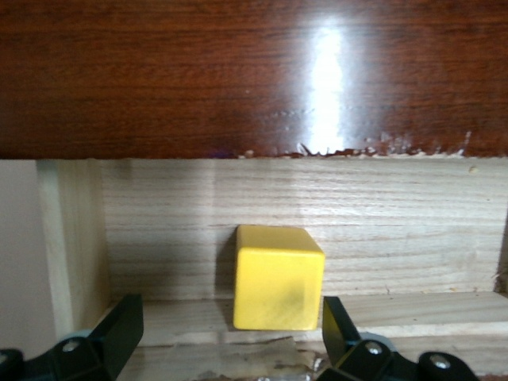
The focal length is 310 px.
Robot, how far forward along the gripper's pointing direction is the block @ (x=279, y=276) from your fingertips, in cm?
1.2 centimeters.
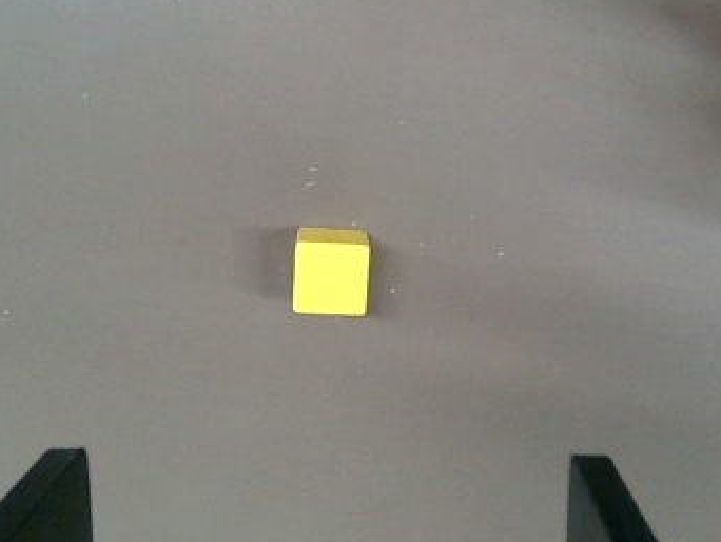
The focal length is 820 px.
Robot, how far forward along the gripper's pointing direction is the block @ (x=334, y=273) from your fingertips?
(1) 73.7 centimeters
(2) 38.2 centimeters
(2) 38.2 centimeters
